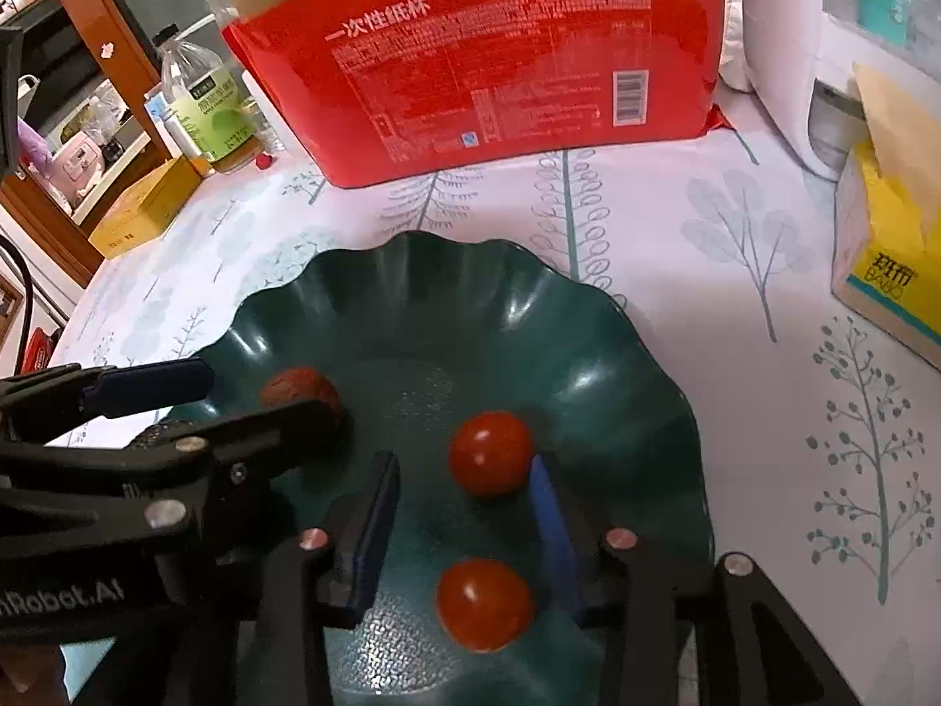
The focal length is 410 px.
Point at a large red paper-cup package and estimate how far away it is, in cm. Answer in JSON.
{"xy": [413, 37], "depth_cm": 15.5}
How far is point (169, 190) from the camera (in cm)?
35.2
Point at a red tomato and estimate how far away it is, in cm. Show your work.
Position in the image: (490, 454)
Edges: (450, 470), (531, 439)
Size in pixels = √((531 - 450)² + (470 - 439)²) = 87 px
True size ≈ 2.7 cm
Depth = focal length · true size / size in pixels = 410 · 2.7 / 87 = 12.7 cm
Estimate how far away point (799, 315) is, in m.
0.137
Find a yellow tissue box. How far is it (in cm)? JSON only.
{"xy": [147, 208], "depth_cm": 32.8}
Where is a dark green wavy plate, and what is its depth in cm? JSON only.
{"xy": [427, 331], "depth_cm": 17.1}
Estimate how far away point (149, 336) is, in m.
0.255
